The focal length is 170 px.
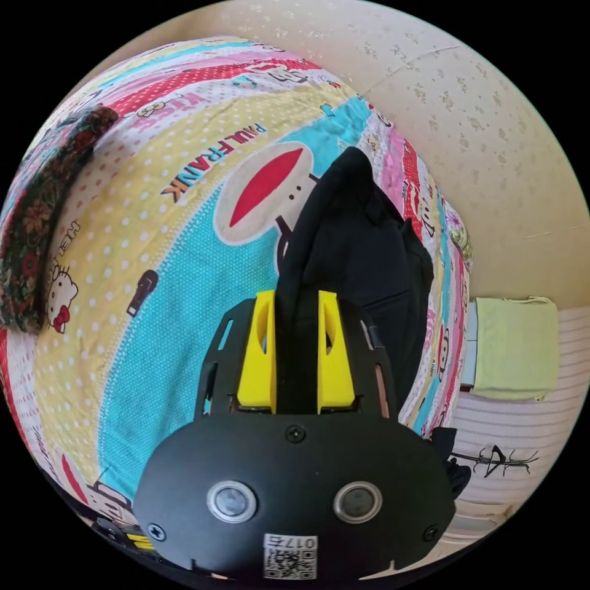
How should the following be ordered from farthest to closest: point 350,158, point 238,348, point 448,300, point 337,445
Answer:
point 448,300 → point 350,158 → point 238,348 → point 337,445

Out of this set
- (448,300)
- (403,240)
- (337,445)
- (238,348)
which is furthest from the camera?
(448,300)

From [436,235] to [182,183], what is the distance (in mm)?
751

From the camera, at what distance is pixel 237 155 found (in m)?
0.15

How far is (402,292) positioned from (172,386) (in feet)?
0.94

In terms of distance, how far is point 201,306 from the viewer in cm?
14.2

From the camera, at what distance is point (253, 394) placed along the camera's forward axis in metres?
0.06

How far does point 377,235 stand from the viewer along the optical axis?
22.5 cm

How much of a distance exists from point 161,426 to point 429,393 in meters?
0.64

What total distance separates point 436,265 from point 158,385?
27.84 inches

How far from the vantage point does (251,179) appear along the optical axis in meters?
0.17

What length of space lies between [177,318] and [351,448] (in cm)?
15.5

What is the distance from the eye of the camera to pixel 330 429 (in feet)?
0.15

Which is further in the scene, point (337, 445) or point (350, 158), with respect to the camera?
point (350, 158)

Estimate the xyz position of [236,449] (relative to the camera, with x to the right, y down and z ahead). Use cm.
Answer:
(-1.8, 4.5, 3.9)

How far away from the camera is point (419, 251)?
275mm

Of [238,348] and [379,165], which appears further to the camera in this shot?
[379,165]

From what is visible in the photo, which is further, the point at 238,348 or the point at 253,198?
the point at 253,198

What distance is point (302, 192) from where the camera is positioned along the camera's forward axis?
0.661ft

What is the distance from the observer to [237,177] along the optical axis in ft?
0.52

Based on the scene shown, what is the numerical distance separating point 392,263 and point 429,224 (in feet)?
1.54

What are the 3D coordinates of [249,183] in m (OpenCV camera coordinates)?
(-0.051, -0.132, 0.164)

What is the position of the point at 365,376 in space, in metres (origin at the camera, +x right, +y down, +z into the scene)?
(0.031, 0.033, 0.066)
